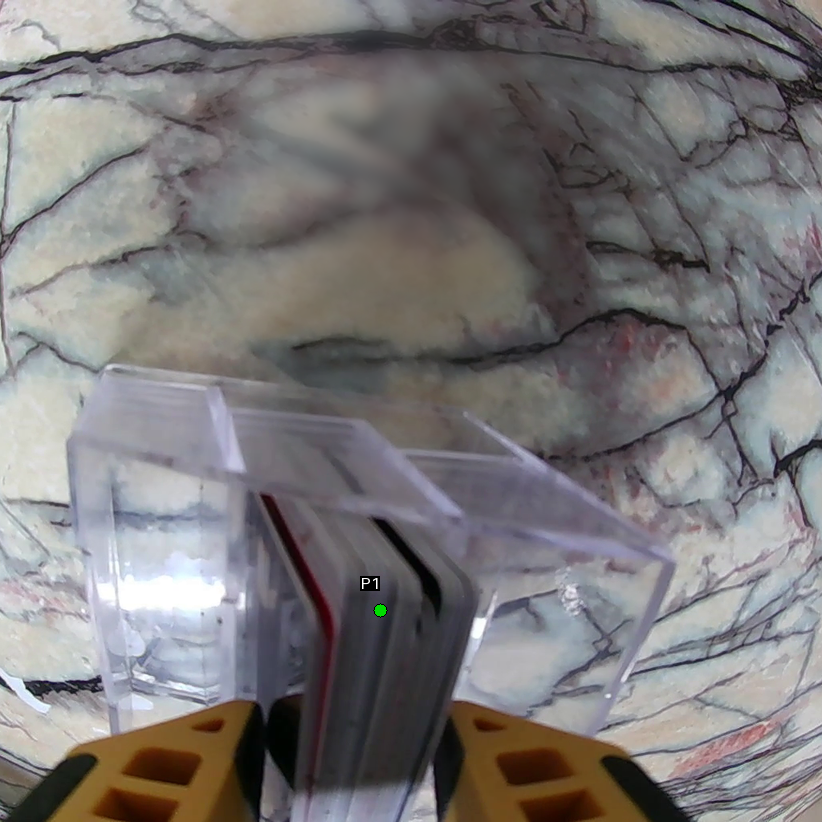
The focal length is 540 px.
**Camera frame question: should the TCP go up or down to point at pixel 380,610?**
up

